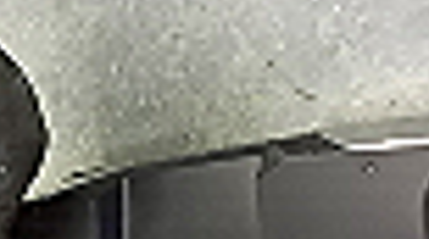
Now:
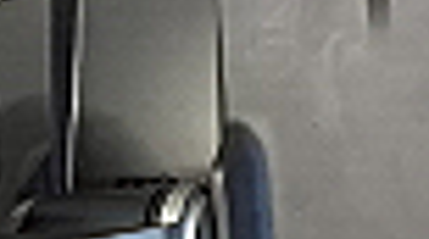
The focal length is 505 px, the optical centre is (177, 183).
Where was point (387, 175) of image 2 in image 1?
out of view
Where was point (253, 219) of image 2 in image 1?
out of view
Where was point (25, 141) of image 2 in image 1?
out of view
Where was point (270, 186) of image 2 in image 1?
out of view
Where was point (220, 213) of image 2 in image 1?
out of view
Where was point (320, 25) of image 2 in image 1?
out of view
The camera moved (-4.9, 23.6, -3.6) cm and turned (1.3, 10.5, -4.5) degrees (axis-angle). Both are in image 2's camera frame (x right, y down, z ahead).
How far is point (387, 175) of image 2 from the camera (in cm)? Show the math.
In image 1: out of view, so can't triangulate
Estimated depth ≈ 38.2 cm
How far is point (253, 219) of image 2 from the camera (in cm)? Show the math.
In image 1: out of view, so can't triangulate
Estimated depth ≈ 40.5 cm
